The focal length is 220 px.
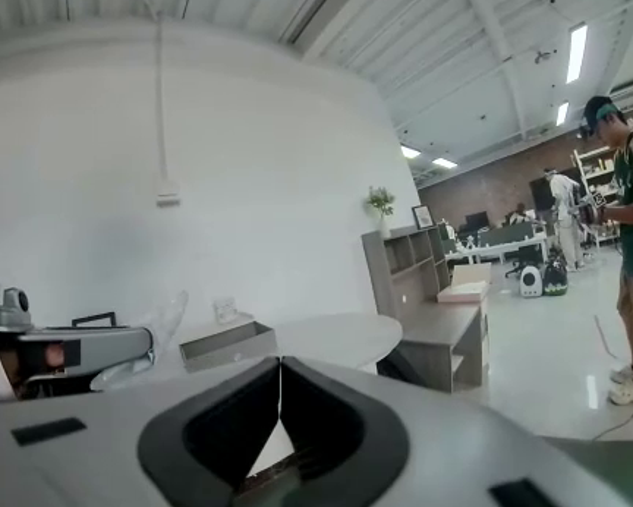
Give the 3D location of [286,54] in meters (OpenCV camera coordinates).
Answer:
(-0.151, -1.333, 1.170)

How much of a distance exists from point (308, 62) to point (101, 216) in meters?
1.619

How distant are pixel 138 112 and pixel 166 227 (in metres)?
0.516

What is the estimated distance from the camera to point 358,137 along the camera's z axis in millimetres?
1437

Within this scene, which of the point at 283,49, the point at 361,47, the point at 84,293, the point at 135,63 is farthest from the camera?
the point at 361,47

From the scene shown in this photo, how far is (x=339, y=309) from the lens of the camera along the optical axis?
1.108 meters

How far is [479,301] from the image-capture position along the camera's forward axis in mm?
1271

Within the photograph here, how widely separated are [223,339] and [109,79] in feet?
3.788

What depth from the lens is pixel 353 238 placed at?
1240mm

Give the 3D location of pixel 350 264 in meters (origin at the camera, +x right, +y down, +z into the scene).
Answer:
(0.185, 0.059, 1.198)

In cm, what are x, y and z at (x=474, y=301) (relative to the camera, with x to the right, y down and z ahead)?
(101.4, 30.5, 130.2)

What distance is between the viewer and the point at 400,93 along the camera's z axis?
83.48 inches

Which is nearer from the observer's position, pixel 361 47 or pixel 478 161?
pixel 361 47

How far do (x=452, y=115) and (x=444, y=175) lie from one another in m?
2.031

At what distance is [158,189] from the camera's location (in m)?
0.623

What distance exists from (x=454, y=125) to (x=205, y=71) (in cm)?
364.4

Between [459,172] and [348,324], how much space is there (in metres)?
5.044

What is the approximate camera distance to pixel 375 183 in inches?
57.47

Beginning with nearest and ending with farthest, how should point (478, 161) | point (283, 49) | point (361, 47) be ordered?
1. point (283, 49)
2. point (361, 47)
3. point (478, 161)

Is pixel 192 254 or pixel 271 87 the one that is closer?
pixel 192 254

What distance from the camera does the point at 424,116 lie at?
2.651 meters

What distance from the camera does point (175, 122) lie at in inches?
27.86

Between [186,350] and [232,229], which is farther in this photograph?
[232,229]
